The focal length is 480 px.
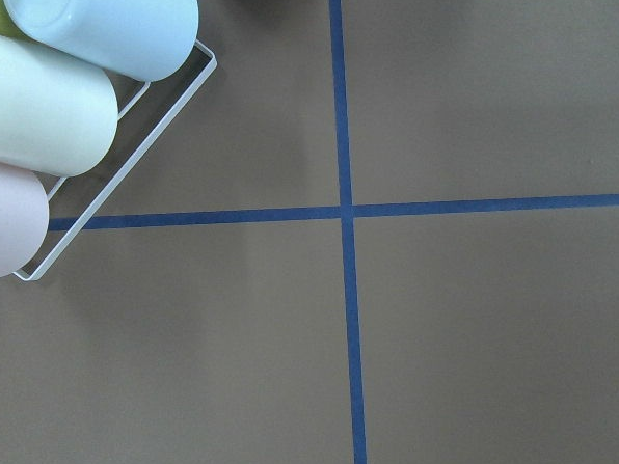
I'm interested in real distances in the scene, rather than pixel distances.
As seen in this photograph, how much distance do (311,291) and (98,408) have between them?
188 mm

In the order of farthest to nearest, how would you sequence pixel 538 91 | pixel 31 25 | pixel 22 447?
pixel 538 91
pixel 22 447
pixel 31 25

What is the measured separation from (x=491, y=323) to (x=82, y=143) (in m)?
0.33

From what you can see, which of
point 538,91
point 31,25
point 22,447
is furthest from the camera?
point 538,91

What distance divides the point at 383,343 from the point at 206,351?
0.462ft

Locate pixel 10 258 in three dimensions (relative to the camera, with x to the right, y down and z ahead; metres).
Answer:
(-0.174, 0.016, 0.281)

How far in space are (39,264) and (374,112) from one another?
11.44 inches

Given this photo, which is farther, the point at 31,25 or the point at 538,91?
the point at 538,91

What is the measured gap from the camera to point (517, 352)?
0.39 metres

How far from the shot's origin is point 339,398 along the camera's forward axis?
38.0 cm

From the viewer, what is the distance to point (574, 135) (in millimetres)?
405

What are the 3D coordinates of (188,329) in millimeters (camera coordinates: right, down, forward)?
(-95, 77, 379)

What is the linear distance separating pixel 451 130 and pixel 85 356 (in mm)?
343

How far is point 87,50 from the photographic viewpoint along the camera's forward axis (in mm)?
261

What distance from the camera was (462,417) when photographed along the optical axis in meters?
0.38

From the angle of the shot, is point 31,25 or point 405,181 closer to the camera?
point 31,25

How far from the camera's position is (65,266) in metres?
0.38

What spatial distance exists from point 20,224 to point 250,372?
0.20 m

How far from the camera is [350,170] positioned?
39.4 cm

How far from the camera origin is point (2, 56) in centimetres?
23.6

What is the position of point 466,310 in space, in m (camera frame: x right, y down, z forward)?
(0.127, 0.064, 0.390)

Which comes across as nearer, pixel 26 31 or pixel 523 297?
pixel 26 31

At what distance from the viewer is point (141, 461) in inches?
14.55
